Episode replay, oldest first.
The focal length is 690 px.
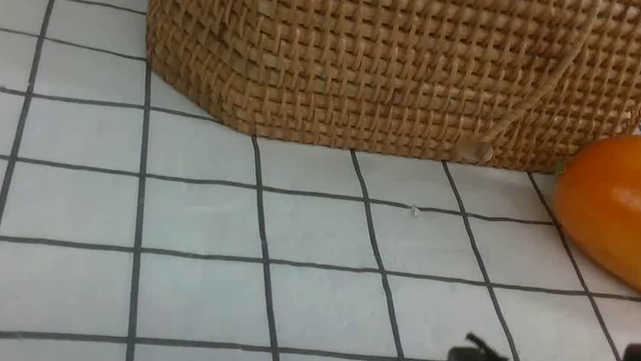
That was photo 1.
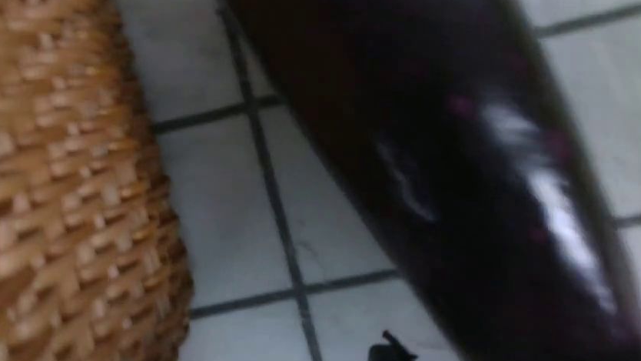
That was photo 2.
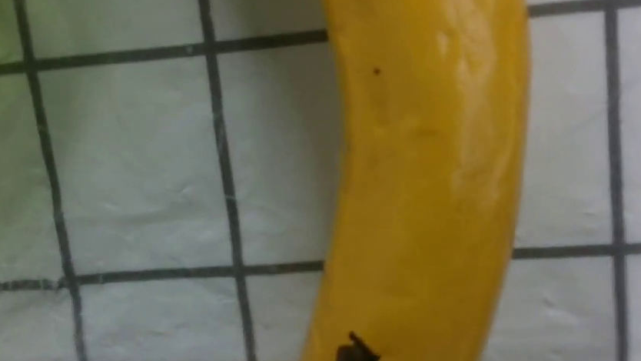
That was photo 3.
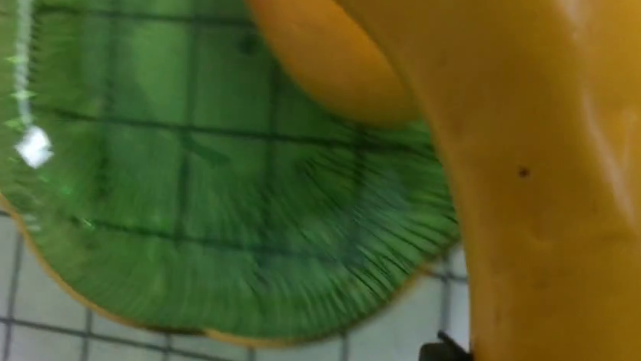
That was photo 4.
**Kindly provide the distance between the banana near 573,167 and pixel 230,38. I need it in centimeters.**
24.3 cm

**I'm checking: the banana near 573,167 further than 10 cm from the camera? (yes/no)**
no

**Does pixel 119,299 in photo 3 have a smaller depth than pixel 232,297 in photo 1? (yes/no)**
yes

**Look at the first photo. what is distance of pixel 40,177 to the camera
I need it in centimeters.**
27.0 cm

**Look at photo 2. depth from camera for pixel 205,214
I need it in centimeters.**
15.6 cm

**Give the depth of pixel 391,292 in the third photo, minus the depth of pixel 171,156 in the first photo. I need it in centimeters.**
-18.2 cm

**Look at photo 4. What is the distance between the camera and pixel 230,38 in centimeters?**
30.6 cm

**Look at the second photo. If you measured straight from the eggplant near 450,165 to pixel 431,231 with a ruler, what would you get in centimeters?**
1.1 cm

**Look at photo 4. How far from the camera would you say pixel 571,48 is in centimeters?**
7.8 cm

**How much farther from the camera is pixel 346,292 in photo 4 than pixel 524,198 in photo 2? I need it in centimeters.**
17.5 cm

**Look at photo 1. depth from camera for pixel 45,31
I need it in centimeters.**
33.7 cm

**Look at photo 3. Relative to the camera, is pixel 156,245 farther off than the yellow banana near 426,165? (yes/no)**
yes

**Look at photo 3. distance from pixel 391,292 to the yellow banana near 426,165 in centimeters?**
2.2 cm

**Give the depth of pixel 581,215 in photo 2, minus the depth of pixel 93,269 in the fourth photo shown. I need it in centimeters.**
-18.5 cm

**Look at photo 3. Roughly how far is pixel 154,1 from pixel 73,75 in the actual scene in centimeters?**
2.6 cm

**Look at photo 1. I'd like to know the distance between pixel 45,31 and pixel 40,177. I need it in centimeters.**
10.0 cm

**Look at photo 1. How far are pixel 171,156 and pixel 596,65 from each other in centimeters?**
18.5 cm

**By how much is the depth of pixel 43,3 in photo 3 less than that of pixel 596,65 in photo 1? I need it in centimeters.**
14.5 cm

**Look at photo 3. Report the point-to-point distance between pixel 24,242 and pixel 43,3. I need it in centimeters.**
5.7 cm

